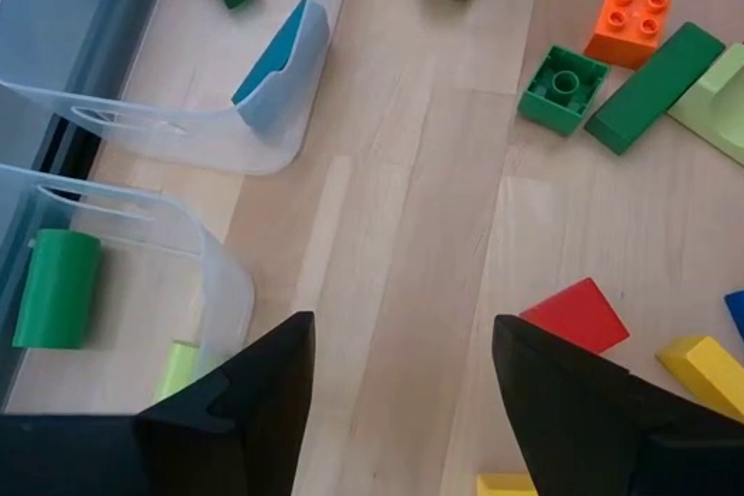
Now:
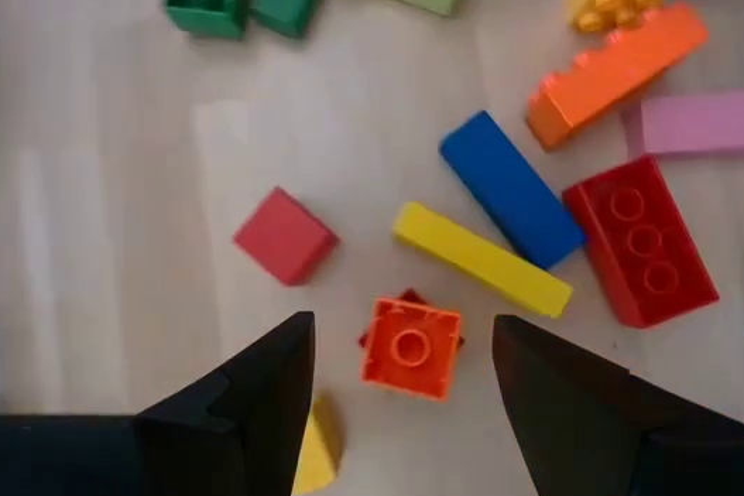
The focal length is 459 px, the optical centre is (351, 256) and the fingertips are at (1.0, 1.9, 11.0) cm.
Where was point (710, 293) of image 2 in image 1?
out of view
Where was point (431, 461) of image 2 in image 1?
out of view
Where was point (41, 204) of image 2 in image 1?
[338, 207]
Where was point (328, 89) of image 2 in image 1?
[632, 207]
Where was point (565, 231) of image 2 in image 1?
out of view
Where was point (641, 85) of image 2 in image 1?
out of view
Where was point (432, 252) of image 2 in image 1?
[711, 384]
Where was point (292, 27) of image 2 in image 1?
[627, 145]
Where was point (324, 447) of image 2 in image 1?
out of view
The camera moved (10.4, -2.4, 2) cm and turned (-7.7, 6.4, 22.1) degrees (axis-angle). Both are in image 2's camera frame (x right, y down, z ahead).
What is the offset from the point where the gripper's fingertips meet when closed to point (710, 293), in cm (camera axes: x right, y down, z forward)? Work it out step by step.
Match in image 1: out of view, so can't triangulate
Estimated depth: about 17.8 cm
Right of the camera: about 14.2 cm
Down from the camera: about 1.5 cm
From the fingertips = (right, down, depth) - fingertips = (14.2, 1.5, 17.8) - (1.0, 1.9, 11.0) = (13.2, -0.4, 6.8) cm
Between the fingers? no
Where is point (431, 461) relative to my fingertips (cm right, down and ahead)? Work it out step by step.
Match in image 1: out of view, so can't triangulate
Estimated depth: about 20.5 cm
Right of the camera = (x - centre x) * depth / focal length = (431 - 351) * 20.5 / 459 = 3.6 cm
Down from the camera = (y - centre y) * depth / focal length = (461 - 256) * 20.5 / 459 = 9.2 cm
From the fingertips = (right, down, depth) - fingertips = (3.6, 9.2, 20.5) - (1.0, 1.9, 11.0) = (2.6, 7.3, 9.5) cm
Between the fingers? no
